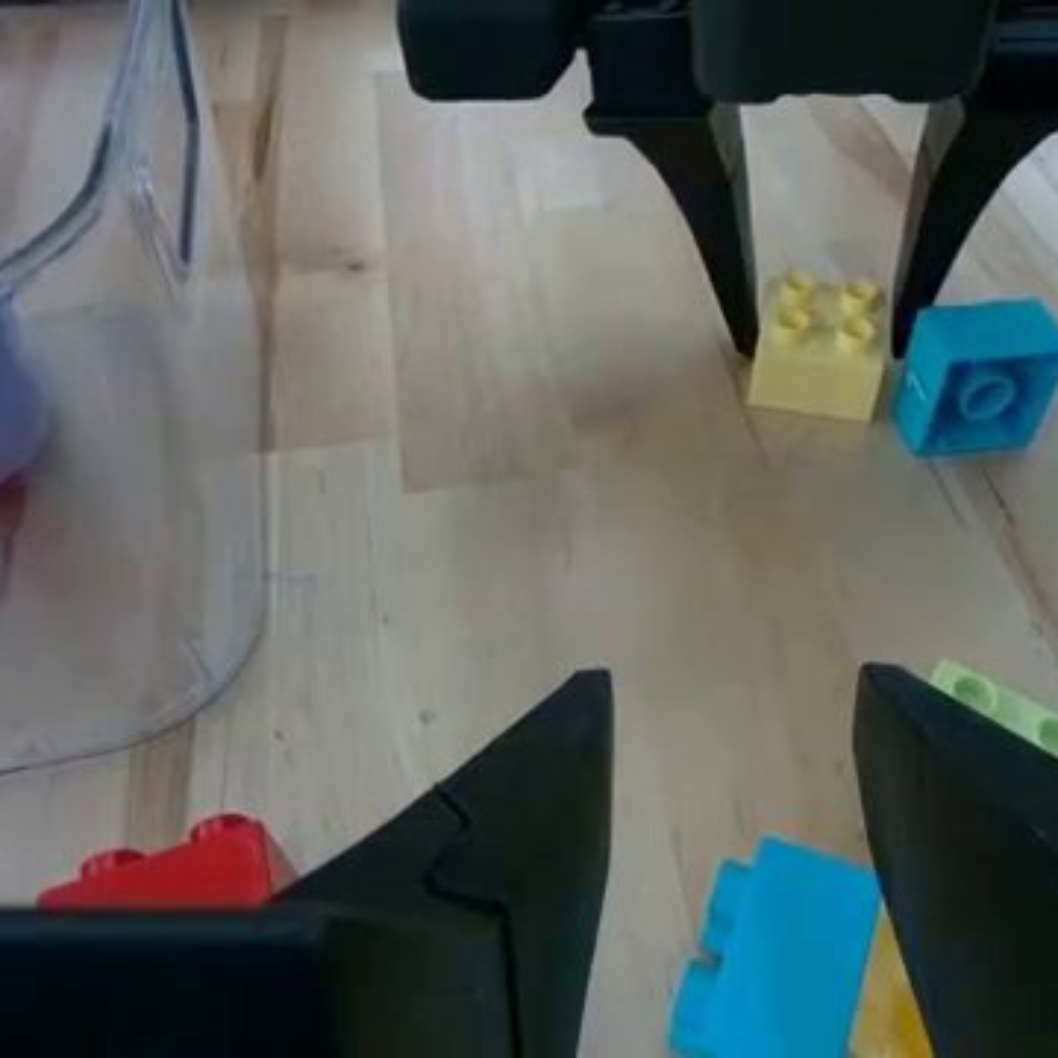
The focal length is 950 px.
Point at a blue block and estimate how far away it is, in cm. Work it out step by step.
Position in the image: (988, 351)
Edges: (983, 304), (983, 451)
Apparent size = 451 − 304 = 147 px
Actual size ≈ 3.6 cm
Depth = focal length × actual size ÷ apparent size = 950 × 3.6 ÷ 147 = 23.3 cm
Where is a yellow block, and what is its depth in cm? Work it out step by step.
Position in the image: (818, 365)
Edges: (811, 412), (833, 285)
Apparent size = √((833 − 811)² + (412 − 285)²) = 129 px
Actual size ≈ 3.5 cm
Depth = focal length × actual size ÷ apparent size = 950 × 3.5 ÷ 129 = 25.8 cm
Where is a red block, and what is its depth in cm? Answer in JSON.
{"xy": [224, 868], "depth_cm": 13.9}
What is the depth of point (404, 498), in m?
0.226
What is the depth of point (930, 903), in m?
0.083
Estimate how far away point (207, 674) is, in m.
0.194
